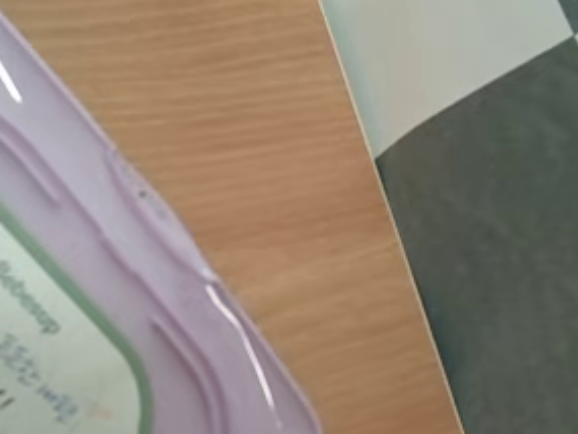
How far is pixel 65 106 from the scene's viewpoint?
237 mm

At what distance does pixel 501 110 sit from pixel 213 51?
0.097 m

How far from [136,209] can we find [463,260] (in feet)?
0.372

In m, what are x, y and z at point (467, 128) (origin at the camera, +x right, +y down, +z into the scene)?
(0.060, -0.029, 0.268)

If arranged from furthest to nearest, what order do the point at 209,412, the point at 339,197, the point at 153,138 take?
the point at 339,197 > the point at 153,138 > the point at 209,412

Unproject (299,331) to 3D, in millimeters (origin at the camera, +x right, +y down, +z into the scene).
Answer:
(3, 37, 250)

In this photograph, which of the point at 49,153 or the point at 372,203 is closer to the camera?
the point at 49,153

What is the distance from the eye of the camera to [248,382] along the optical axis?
234mm

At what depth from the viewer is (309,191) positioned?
272mm

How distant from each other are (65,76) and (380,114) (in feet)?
0.375

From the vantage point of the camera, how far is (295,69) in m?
0.289

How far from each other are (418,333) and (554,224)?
0.202 feet

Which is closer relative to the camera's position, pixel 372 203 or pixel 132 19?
pixel 132 19

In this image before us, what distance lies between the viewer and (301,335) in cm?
25.0

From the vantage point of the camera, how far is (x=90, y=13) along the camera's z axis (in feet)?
0.830

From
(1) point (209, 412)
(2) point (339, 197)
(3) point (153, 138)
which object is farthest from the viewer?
(2) point (339, 197)

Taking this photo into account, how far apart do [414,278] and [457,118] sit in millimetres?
60

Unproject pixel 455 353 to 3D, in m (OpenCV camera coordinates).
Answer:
(0.060, 0.049, 0.276)

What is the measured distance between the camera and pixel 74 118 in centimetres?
23.7

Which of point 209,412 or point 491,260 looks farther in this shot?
point 491,260

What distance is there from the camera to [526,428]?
0.255 metres

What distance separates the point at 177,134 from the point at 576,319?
13.8cm

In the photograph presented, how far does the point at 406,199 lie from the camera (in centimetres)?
28.9
